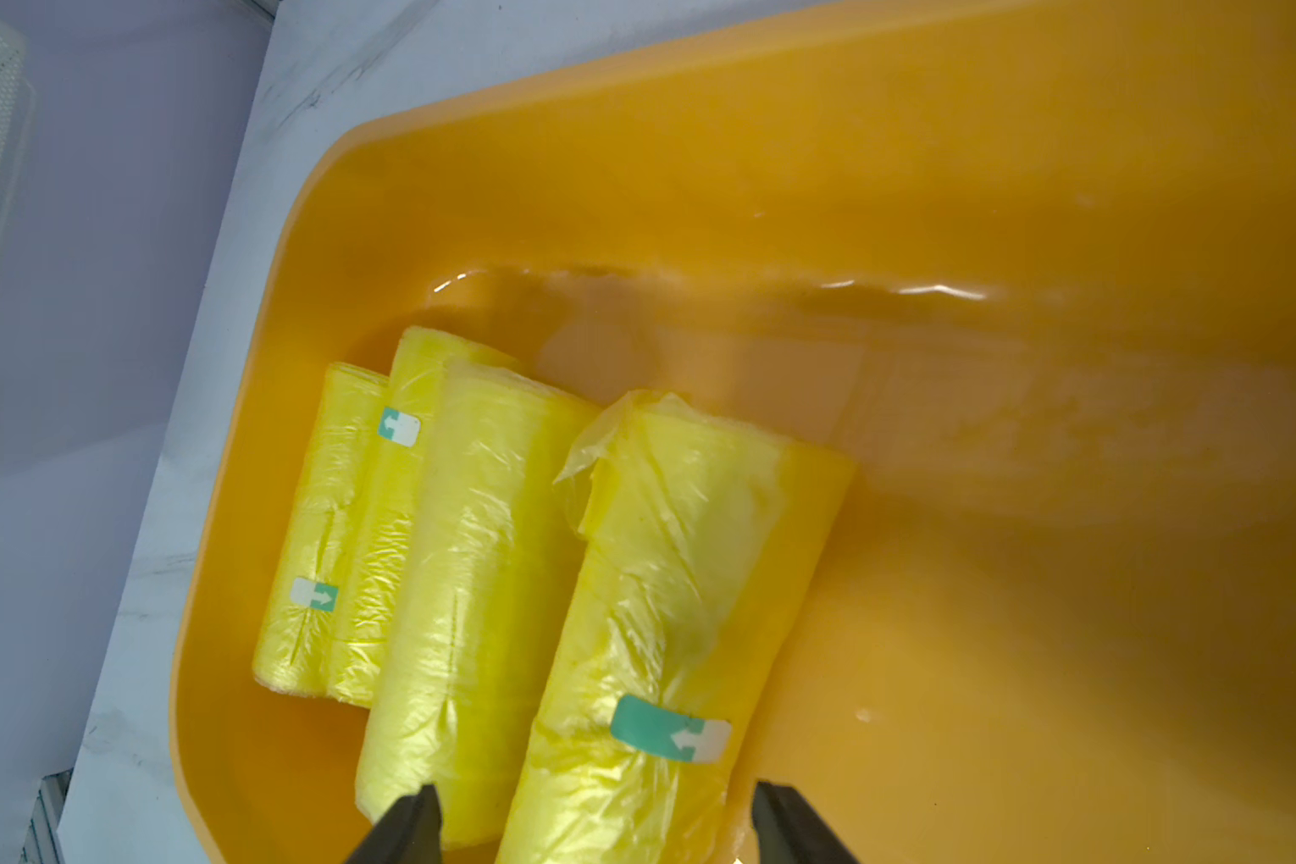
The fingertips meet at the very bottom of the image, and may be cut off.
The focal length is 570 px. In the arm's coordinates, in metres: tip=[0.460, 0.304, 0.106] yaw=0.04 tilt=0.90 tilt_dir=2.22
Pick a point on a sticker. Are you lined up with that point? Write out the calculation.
Sticker: pixel (667, 735)
Where the gripper would land, going straight down: (714, 773)
Gap right in the picture: about -0.007 m
Gap up in the picture: about 0.008 m
Picture right, in the arm's axes = (cos(yaw), sin(yaw)) = (cos(0.04), sin(0.04)) = (0.999, 0.040)
Picture up, in the arm's axes = (-sin(yaw), cos(yaw)) = (-0.040, 0.999)
Move = gap right * picture right + gap up * picture up = -0.007 * (0.999, 0.040) + 0.008 * (-0.040, 0.999) = (-0.007, 0.008) m
Target = tip + move = (0.460, 0.304) + (-0.007, 0.008) = (0.453, 0.312) m
Length of the move = sqrt((-0.007)^2 + 0.008^2) = 0.011 m
Lined up (within 0.02 m)? 0.011 < 0.02, so yes
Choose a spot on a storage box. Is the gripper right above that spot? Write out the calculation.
Storage box: pixel (1063, 659)
Where the gripper would land, going straight down: (714, 773)
Gap right in the picture: about 0.068 m
Gap up in the picture: about 0.024 m
Picture right, in the arm's axes = (cos(yaw), sin(yaw)) = (cos(0.04), sin(0.04)) = (0.999, 0.040)
Picture up, in the arm's axes = (-sin(yaw), cos(yaw)) = (-0.040, 0.999)
Move = gap right * picture right + gap up * picture up = 0.068 * (0.999, 0.040) + 0.024 * (-0.040, 0.999) = (0.067, 0.027) m
Target = tip + move = (0.460, 0.304) + (0.067, 0.027) = (0.527, 0.331) m
Length of the move = sqrt(0.067^2 + 0.027^2) = 0.072 m
Lined up (within 0.02 m)? 0.072 >= 0.02, so no
